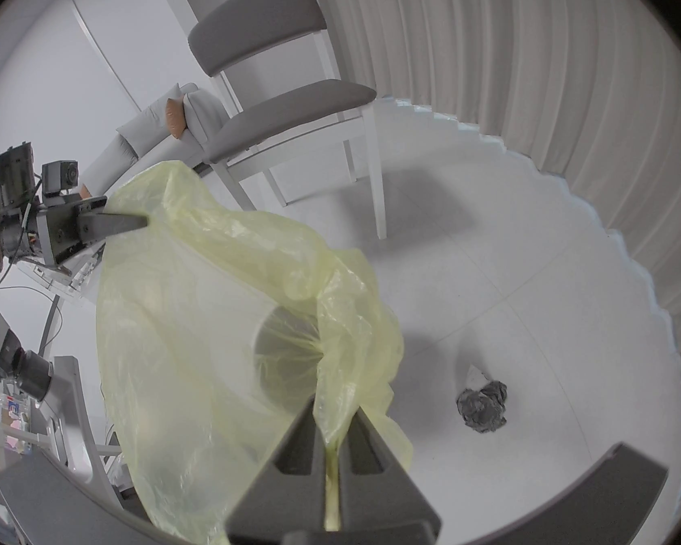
Please identify which of the surface at [263, 192] and the surface at [489, 255] is nearest the camera.
[A] the surface at [489, 255]
[B] the surface at [263, 192]
Answer:
A
depth check: the surface at [471, 278] beyond the surface at [468, 438]?
[A] No
[B] Yes
Answer:
B
Checking: how far is the surface at [307, 149] from my camera right now?
[A] 41.4 centimeters
[B] 18.8 centimeters
Answer:
A
Identify the one closer to the camera: the surface at [328, 122] or the surface at [441, 212].
[A] the surface at [441, 212]
[B] the surface at [328, 122]
Answer:
B
In three-dimensional space, how far apart are the surface at [471, 278] and the surface at [468, 438]?
[A] 42.2 centimeters
[B] 100.6 centimeters
[C] 65.1 centimeters
Answer:
A
